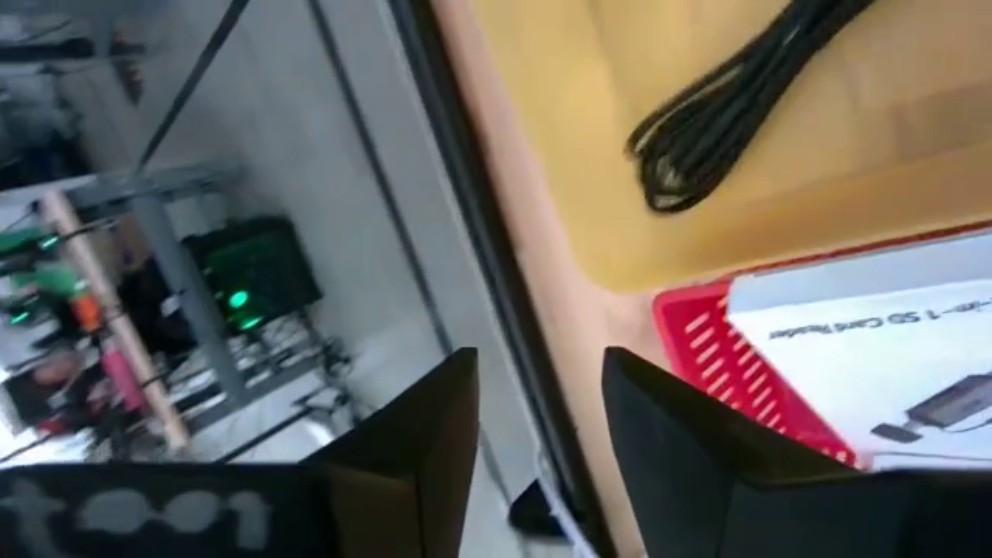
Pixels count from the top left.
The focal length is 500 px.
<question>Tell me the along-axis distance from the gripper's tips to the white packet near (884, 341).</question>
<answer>3.1 centimetres.</answer>
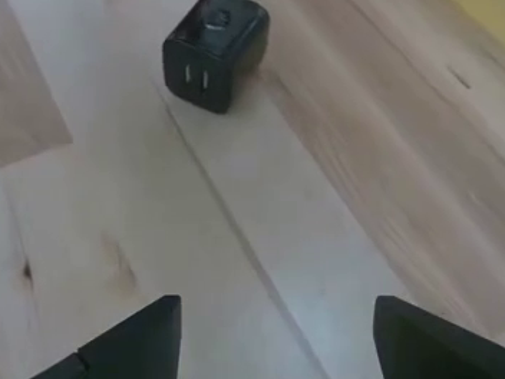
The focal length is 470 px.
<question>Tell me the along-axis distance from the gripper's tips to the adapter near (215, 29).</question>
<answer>10.7 centimetres.</answer>
